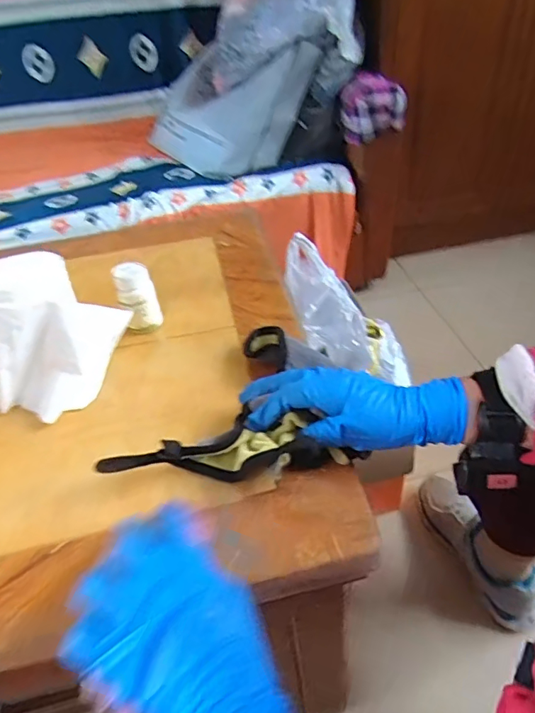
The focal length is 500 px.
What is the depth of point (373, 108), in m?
1.132
